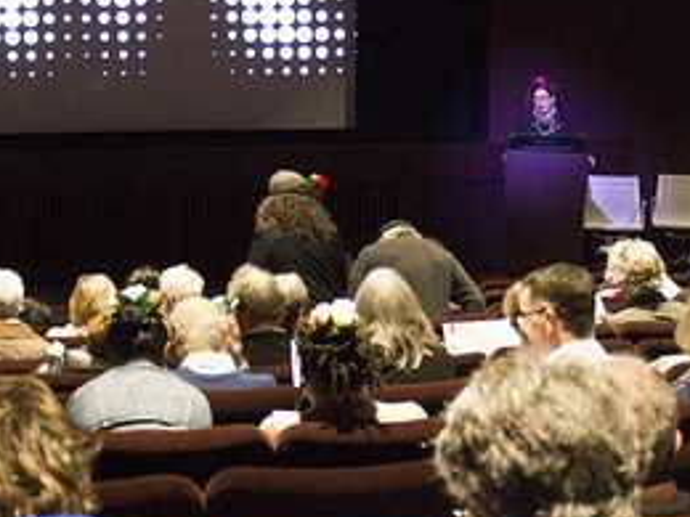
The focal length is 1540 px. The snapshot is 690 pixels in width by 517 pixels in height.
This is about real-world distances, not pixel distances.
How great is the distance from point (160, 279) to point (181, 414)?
251 centimetres

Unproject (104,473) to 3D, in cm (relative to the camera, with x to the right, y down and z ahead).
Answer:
(-54, 49, 348)

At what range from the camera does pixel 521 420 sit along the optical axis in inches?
69.3

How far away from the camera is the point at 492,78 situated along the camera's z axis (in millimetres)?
11333

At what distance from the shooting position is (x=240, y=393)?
4.25m

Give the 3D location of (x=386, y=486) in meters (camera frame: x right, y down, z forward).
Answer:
(0.08, 0.44, 3.01)

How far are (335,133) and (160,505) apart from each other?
8.70 metres

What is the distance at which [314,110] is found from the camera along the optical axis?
11.4 metres

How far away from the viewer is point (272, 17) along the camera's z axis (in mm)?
11287

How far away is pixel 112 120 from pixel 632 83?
12.8 ft

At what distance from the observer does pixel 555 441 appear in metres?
1.74

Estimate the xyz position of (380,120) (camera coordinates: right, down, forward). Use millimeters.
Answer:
(265, -1028, 11460)

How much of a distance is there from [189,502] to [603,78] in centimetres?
914

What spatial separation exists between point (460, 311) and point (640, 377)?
185 inches

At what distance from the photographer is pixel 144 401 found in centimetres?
395

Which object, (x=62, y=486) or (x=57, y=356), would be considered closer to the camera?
(x=62, y=486)

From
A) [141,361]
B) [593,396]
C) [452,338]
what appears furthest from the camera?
[452,338]

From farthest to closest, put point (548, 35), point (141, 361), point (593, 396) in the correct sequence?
1. point (548, 35)
2. point (141, 361)
3. point (593, 396)

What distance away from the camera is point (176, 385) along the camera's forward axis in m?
4.03

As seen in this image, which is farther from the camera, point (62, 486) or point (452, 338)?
point (452, 338)

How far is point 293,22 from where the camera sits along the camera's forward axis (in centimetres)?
1131

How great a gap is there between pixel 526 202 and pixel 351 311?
695 cm
